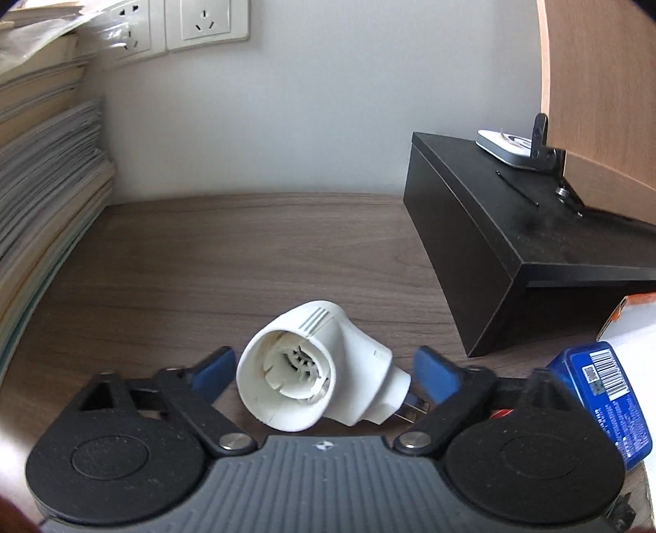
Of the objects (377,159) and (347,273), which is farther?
(377,159)

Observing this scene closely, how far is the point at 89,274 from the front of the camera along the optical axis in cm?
21.3

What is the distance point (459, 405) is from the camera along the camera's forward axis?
7.4cm

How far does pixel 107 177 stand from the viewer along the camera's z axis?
27.3cm

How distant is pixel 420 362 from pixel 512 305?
0.059 m

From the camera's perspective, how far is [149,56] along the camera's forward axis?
0.675 feet

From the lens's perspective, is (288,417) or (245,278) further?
(245,278)

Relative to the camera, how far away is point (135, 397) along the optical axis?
7.8 centimetres

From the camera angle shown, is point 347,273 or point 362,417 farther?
point 347,273

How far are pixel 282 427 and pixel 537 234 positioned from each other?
16.2cm

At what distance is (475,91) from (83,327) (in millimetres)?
414

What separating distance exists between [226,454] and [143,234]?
0.873ft

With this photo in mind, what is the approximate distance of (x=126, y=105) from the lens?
0.238 m

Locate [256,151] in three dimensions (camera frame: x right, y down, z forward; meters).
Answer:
(-0.074, -0.133, 0.294)

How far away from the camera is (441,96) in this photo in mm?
254

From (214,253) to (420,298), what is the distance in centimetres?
16.2

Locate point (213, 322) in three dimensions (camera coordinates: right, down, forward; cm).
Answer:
(-7.2, 2.7, 18.6)

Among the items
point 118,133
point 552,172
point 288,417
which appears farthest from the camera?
point 118,133

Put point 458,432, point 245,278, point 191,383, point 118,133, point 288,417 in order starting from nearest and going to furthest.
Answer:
point 458,432, point 191,383, point 288,417, point 245,278, point 118,133

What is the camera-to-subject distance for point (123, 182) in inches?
11.75

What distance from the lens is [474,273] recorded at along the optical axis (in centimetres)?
16.5

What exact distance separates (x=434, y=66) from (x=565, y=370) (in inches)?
11.12

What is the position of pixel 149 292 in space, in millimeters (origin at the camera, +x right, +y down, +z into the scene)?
(-132, 10, 201)
